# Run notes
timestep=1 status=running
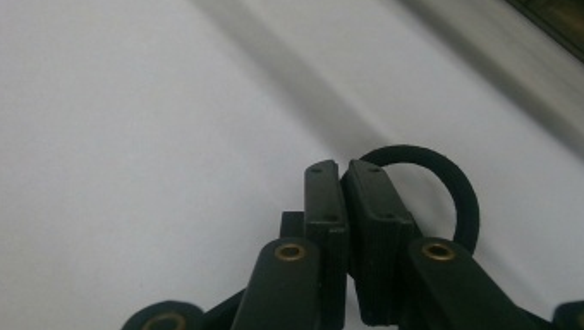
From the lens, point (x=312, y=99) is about 14.6 cm away.
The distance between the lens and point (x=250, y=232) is 12.7 cm.
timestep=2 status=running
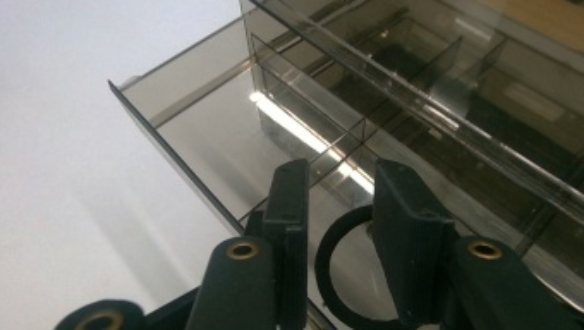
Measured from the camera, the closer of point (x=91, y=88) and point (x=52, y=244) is point (x=52, y=244).
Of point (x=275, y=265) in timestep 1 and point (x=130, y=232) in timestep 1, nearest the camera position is point (x=275, y=265) in timestep 1.
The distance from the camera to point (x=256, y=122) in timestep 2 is 26.1 cm.
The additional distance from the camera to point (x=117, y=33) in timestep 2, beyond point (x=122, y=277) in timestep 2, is 12.0 cm.
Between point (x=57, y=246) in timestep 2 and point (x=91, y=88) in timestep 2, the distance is 12.8 cm.
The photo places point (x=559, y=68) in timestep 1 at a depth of 15.7 cm.
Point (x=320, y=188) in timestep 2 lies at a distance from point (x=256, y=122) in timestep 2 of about 6.8 cm.
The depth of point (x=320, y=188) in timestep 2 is 22.8 cm.
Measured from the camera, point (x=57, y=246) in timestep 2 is 21.5 cm away.
